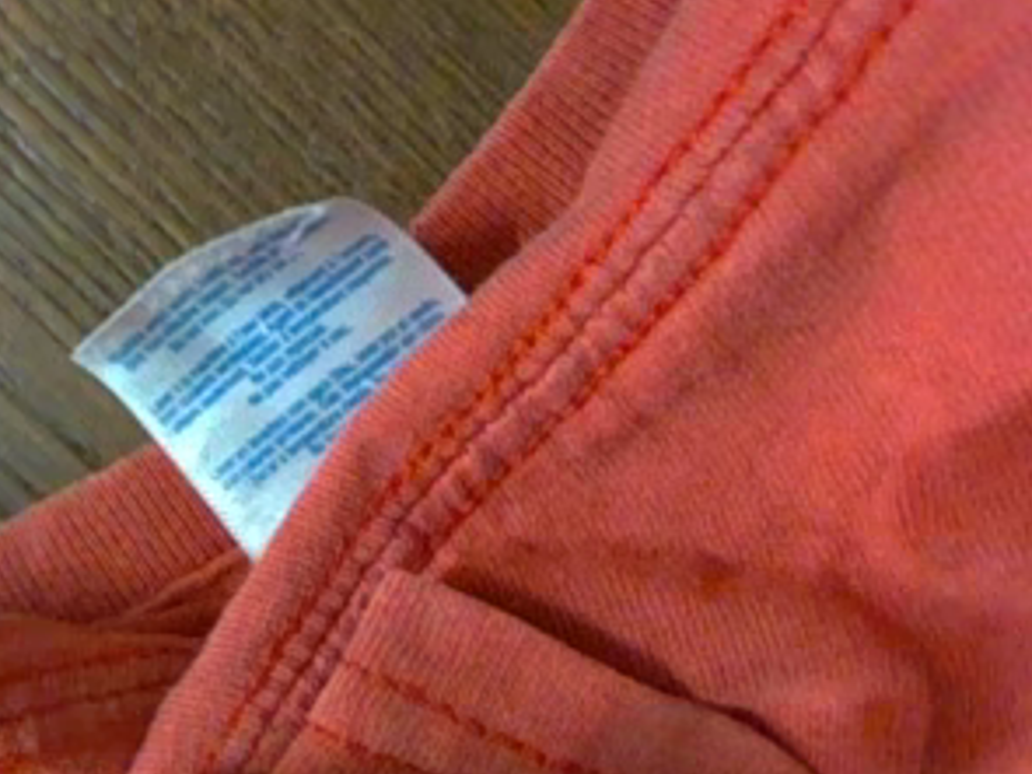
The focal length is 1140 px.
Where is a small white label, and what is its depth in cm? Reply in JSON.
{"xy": [264, 334], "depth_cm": 11.0}
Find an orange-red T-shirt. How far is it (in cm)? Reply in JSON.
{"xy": [886, 530], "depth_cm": 9.1}
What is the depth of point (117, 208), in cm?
11.9
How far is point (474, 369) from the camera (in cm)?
9.4
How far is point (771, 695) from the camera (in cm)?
9.4
